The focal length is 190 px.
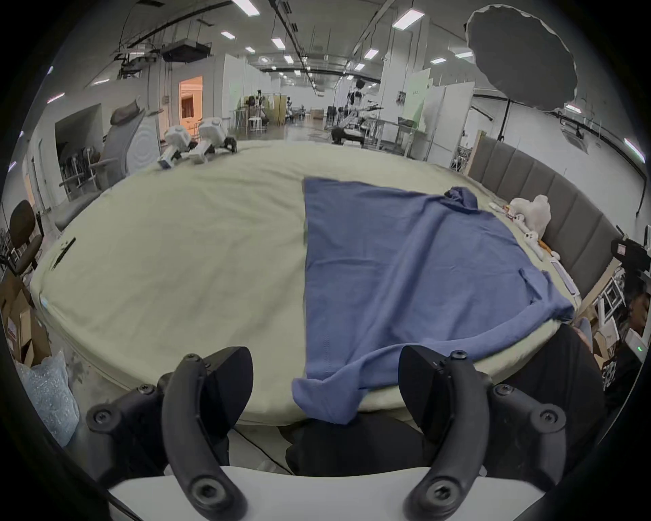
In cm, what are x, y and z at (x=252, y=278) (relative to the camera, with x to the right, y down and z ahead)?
(-8.3, 2.0, 20.7)

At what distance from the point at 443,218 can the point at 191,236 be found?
50.4 centimetres

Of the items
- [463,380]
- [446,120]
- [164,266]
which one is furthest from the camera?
[446,120]

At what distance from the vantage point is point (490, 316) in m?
0.205

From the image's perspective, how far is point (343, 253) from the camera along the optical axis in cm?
25.8

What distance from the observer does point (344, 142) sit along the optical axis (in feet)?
10.253

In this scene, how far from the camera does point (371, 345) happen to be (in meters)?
0.168

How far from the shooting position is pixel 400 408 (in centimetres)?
13.2

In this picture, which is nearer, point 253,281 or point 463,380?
point 463,380

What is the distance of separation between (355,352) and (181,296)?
19.4 cm

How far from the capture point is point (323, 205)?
350mm

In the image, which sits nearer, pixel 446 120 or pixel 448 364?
pixel 448 364

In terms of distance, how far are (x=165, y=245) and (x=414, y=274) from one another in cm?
37.2

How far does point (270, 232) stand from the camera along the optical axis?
0.274 metres

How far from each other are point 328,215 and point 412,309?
204 millimetres

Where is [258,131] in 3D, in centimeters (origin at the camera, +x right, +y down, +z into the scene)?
(-192.1, -368.8, 445.5)

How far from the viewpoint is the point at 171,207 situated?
1.021 ft

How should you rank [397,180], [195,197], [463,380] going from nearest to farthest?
[463,380]
[195,197]
[397,180]

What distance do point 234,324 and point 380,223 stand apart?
0.280 m

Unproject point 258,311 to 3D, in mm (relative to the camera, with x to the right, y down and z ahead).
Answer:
(-67, 50, 178)

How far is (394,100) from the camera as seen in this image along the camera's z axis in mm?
4103

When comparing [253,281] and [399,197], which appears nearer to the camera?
[253,281]

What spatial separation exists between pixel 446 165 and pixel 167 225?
3.330 metres
